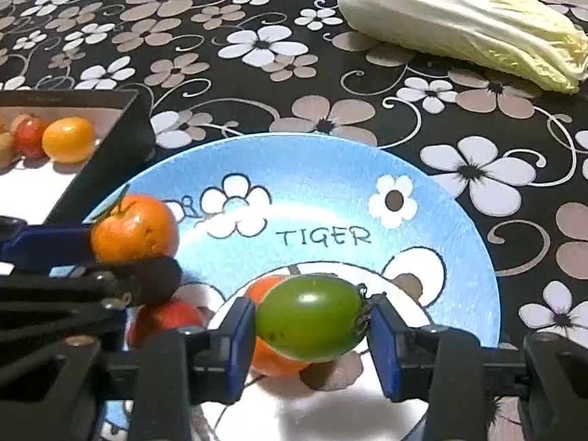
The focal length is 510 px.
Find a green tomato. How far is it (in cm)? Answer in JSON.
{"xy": [312, 317], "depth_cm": 12.9}
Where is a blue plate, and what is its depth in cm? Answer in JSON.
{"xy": [256, 204], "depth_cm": 27.7}
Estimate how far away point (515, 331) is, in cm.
21.7
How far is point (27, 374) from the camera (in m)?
0.072
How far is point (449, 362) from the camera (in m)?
0.083
